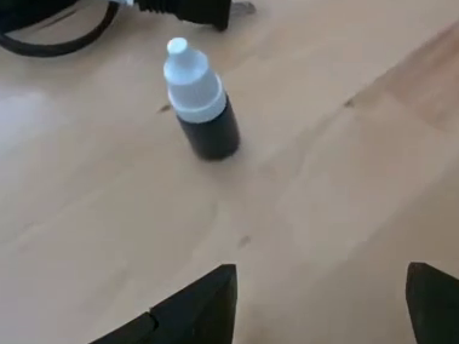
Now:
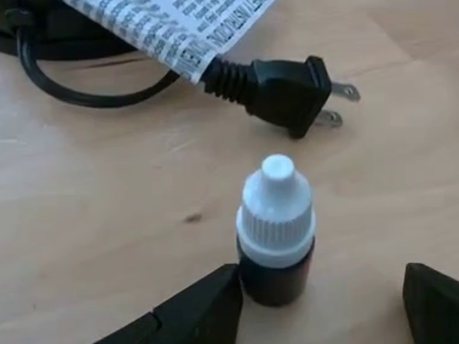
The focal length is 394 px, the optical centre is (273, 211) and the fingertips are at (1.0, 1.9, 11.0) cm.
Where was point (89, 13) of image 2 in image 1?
out of view
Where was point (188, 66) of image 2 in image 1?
out of view
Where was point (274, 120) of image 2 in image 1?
[200, 20]
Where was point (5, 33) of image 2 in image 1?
out of view
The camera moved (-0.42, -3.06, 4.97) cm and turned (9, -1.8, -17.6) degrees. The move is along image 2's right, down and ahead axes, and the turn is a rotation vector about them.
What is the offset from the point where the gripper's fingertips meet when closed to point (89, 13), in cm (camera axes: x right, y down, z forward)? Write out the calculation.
Same point in image 1: out of view, so can't triangulate
Estimated depth ~ 11.6 cm
Right of the camera = (x - centre x) * depth / focal length = (89 - 273) * 11.6 / 394 = -5.4 cm
Down from the camera = (y - centre y) * depth / focal length = (13 - 211) * 11.6 / 394 = -5.8 cm
Offset = (right, down, depth) - fingertips = (-5.4, -5.8, 11.6) - (1.0, 1.9, 11.0) = (-6.4, -7.7, 0.6) cm
Is that point where the fingertips would close? no
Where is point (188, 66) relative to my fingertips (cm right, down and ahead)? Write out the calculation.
Same point in image 1: out of view, so can't triangulate
Estimated depth ~ 12.1 cm
Right of the camera = (x - centre x) * depth / focal length = (188 - 273) * 12.1 / 394 = -2.6 cm
Down from the camera = (y - centre y) * depth / focal length = (66 - 211) * 12.1 / 394 = -4.5 cm
Offset = (right, down, depth) - fingertips = (-2.6, -4.5, 12.1) - (1.0, 1.9, 11.0) = (-3.6, -6.4, 1.1) cm
Is that point where the fingertips would close? no
